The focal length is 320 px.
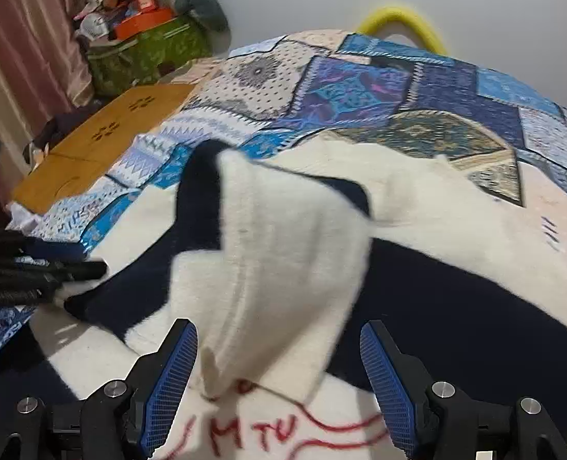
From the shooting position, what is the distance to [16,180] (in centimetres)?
115.1

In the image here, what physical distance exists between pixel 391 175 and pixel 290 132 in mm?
186

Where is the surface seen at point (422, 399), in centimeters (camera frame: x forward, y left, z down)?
(6.9, -3.7, 4.4)

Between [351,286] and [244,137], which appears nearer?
[351,286]

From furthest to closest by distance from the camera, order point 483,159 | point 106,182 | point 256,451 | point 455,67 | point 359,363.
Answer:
point 455,67 > point 106,182 > point 483,159 > point 359,363 > point 256,451

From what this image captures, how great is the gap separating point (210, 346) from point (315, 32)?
760mm

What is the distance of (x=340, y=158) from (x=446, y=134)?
0.449 ft

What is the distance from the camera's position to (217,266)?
0.14 m

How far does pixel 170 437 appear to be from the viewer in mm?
121

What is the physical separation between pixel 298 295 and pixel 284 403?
59 millimetres

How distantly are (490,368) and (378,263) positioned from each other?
99 mm

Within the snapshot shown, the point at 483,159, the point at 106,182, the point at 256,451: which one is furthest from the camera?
the point at 106,182

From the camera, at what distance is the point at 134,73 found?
1307 mm

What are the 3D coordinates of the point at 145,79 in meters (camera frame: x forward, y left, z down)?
(1.314, 0.657, -0.738)

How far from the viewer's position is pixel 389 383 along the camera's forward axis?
82 mm

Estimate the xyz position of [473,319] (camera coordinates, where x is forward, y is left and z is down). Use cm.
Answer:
(16.1, -11.4, 5.2)

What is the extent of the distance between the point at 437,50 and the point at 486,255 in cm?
127.7

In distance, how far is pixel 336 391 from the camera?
15.5 centimetres

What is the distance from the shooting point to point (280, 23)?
51.29 inches

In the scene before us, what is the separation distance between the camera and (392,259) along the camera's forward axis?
19.7 centimetres

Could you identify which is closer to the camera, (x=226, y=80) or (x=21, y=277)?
(x=21, y=277)

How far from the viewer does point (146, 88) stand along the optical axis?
0.82 m
